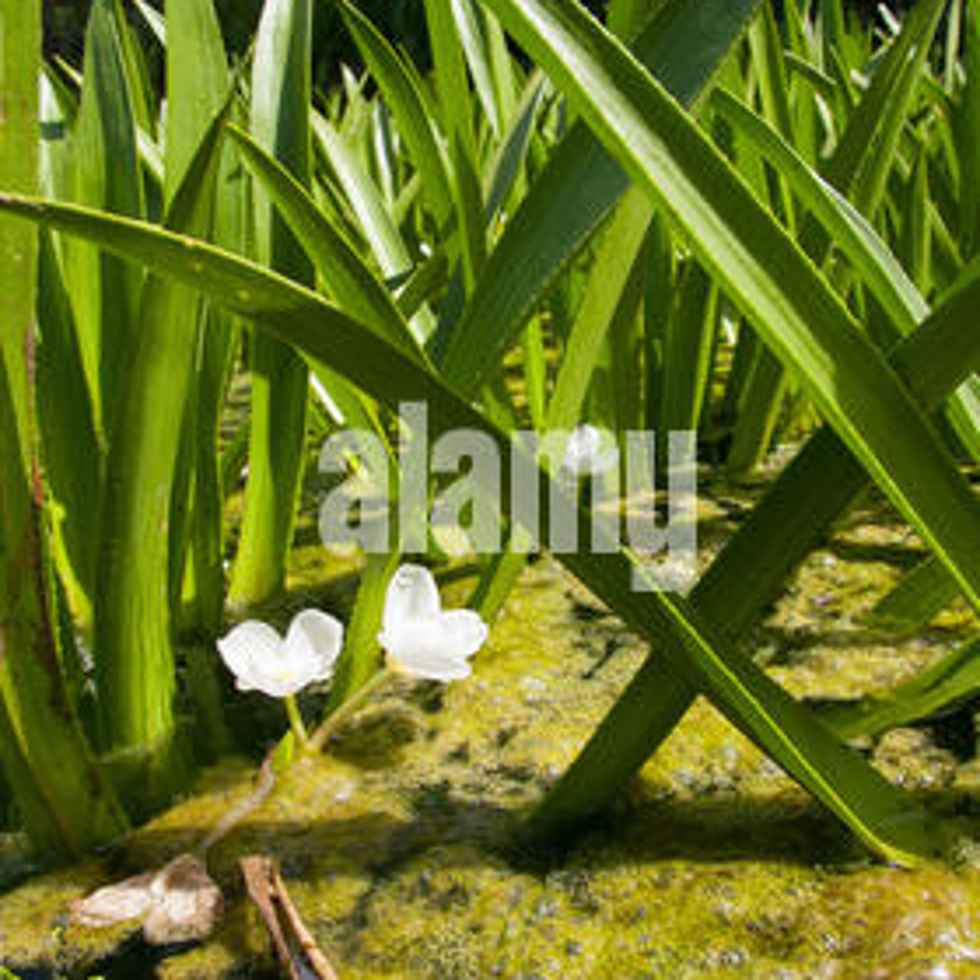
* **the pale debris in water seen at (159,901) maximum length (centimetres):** 3.8
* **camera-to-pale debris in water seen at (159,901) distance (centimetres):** 30.9
